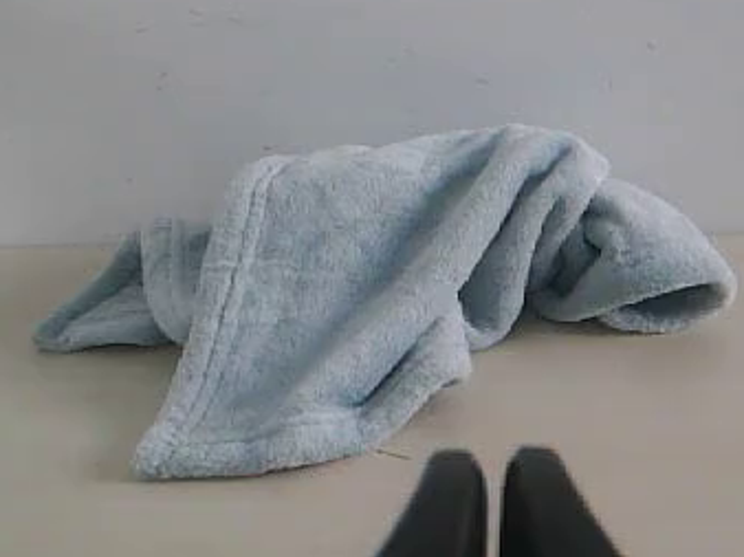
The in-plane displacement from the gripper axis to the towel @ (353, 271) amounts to 7.0 centimetres to the left and 13.6 centimetres down.
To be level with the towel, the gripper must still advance 40.4 centimetres.
